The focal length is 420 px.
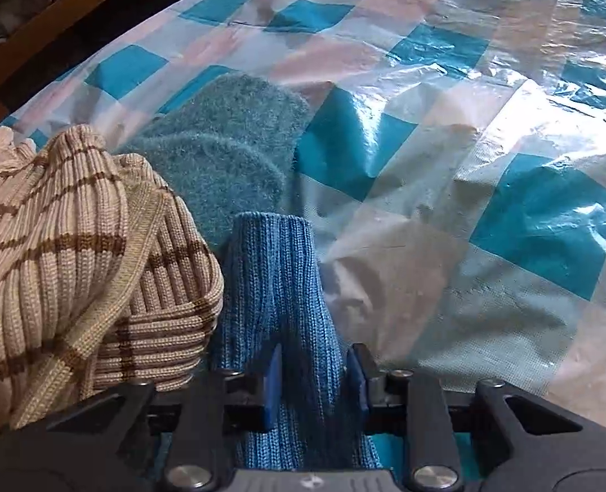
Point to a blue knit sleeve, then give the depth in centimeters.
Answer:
(277, 292), 14.3 centimeters

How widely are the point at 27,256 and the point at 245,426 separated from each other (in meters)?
0.07

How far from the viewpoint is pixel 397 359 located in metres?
0.15

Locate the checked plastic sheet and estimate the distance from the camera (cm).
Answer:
(533, 157), 16.5 cm

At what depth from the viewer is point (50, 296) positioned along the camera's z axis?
0.308 ft

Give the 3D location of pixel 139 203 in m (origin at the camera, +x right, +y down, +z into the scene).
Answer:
(-0.055, -0.014, 0.133)

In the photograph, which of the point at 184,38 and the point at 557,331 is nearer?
the point at 557,331

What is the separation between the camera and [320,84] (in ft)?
0.76

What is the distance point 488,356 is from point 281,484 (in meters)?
0.10

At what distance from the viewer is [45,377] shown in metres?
0.09

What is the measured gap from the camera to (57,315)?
96 millimetres

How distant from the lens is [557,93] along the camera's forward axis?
20.0 cm

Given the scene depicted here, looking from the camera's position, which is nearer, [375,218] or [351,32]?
[375,218]

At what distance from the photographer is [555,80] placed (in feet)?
0.68

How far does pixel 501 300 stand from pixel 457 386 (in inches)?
1.40

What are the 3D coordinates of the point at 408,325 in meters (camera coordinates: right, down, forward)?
(0.039, 0.030, 0.151)

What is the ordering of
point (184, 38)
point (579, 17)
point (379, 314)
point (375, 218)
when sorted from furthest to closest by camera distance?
point (184, 38), point (579, 17), point (375, 218), point (379, 314)

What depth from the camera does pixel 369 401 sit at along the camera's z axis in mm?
96

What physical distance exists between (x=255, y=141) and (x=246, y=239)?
0.194 ft
